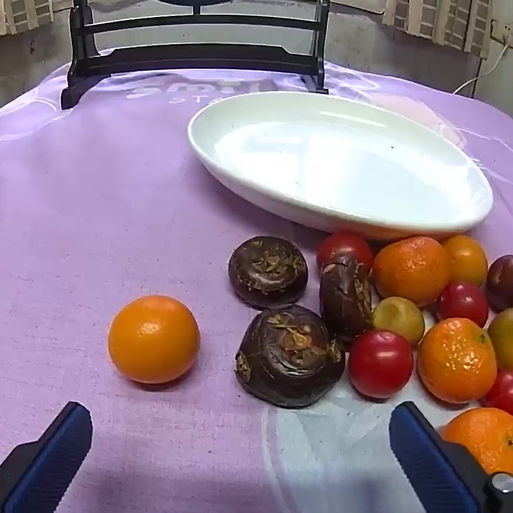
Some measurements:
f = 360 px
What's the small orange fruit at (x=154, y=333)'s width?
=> 38 millimetres.
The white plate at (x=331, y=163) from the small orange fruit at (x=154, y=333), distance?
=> 228 millimetres.
